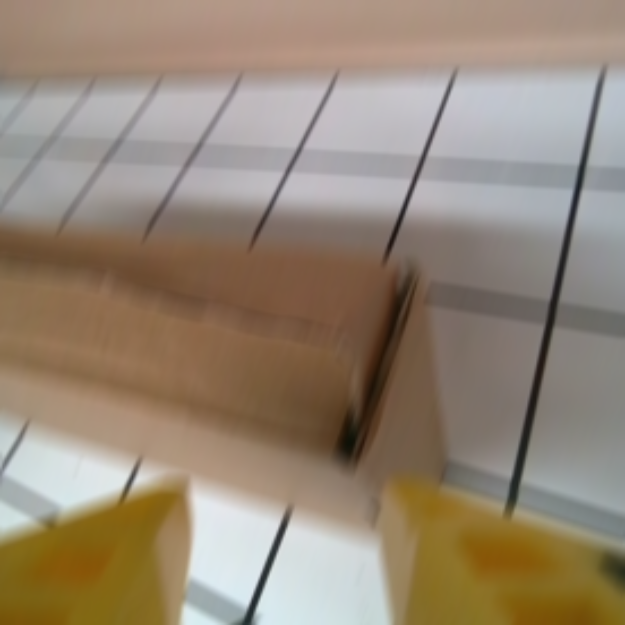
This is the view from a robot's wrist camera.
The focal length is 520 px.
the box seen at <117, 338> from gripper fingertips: 8.0 cm
